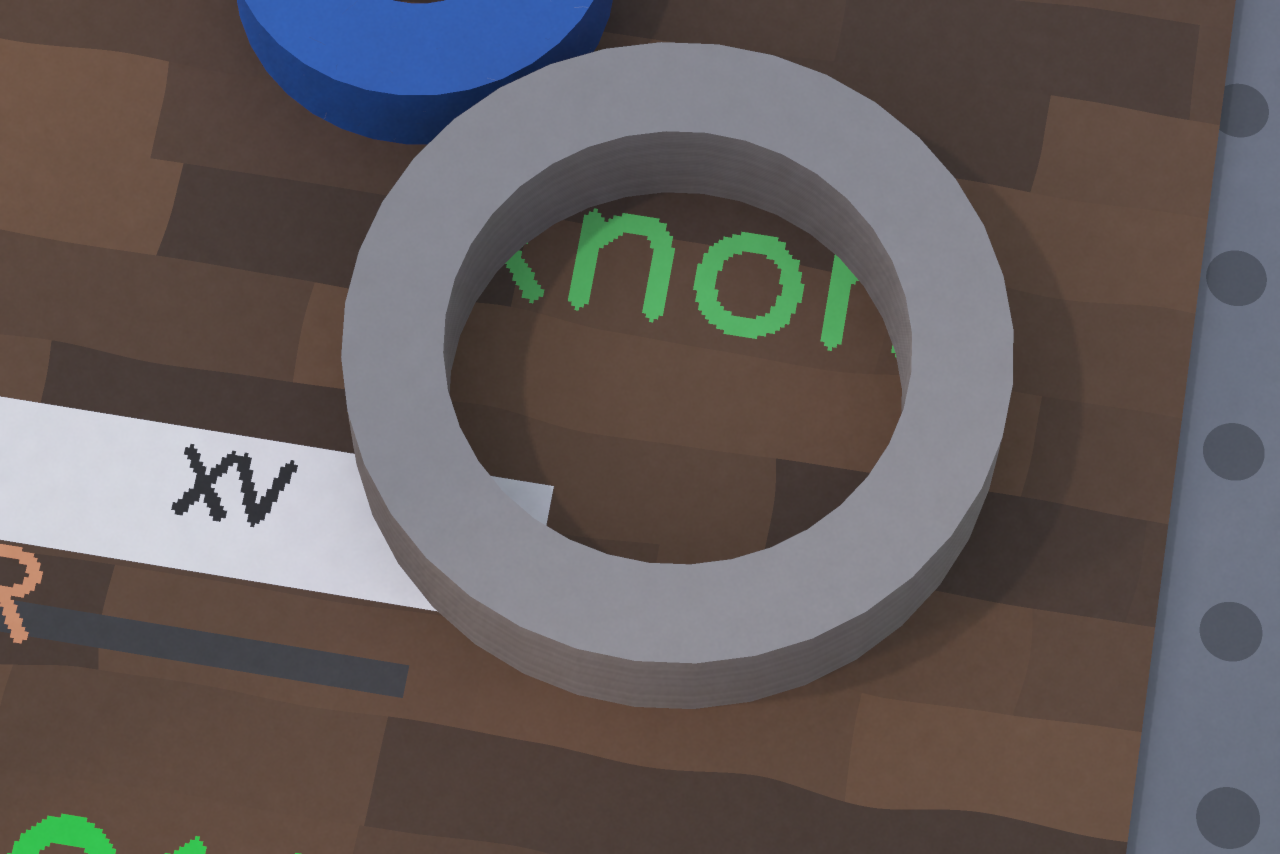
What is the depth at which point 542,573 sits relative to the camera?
24.57 inches

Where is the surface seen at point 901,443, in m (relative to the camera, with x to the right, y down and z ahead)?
(0.042, 0.003, 0.633)

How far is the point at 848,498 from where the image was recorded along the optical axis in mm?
629

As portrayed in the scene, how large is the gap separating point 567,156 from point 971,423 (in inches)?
3.17

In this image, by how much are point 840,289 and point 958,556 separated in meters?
0.051

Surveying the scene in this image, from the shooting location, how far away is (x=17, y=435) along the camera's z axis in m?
0.658

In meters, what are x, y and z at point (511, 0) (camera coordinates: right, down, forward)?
(-0.022, -0.072, 0.667)

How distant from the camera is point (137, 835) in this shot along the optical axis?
63.3 cm

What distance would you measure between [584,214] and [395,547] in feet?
0.231

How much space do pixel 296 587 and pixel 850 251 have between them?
0.109m

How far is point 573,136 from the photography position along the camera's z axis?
65.2 cm

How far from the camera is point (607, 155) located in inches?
25.86

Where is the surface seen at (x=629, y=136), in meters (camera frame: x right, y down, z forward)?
(-0.002, -0.048, 0.653)

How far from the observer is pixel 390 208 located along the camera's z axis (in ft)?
2.123

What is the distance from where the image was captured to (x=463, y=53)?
2.176ft

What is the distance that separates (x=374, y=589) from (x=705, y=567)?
0.194 feet

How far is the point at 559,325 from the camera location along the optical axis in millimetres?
666

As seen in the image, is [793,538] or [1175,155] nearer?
[793,538]

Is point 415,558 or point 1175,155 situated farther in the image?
point 1175,155

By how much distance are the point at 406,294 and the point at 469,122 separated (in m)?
0.032
